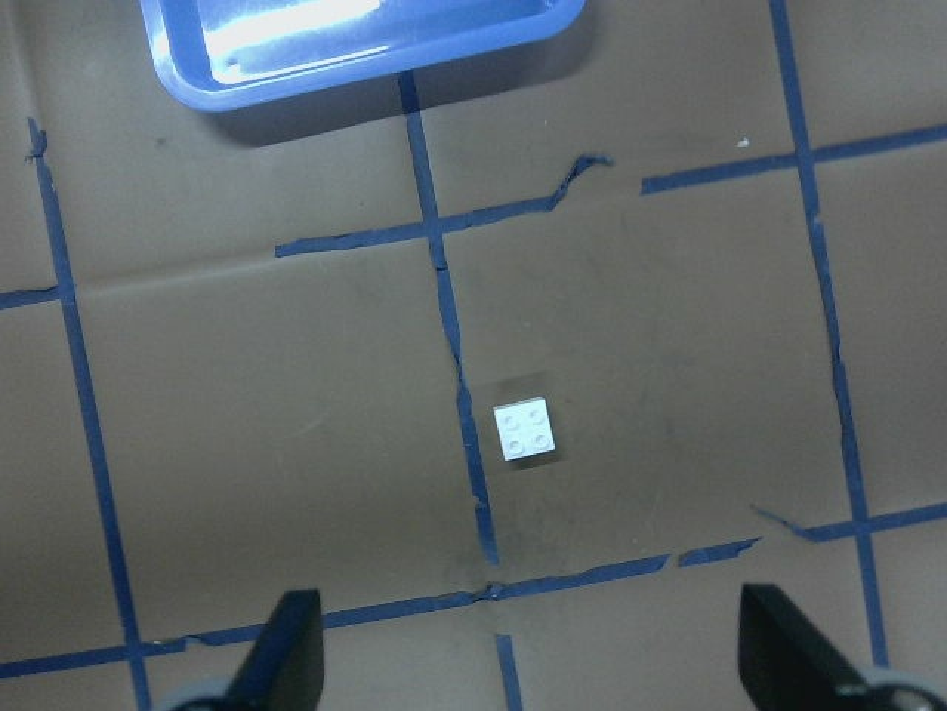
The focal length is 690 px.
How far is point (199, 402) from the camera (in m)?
0.442
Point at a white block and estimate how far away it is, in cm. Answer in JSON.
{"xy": [524, 428], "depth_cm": 41.8}
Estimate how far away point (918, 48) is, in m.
0.430
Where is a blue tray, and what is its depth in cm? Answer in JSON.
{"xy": [225, 55], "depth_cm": 43.6}
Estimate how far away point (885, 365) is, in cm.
43.5
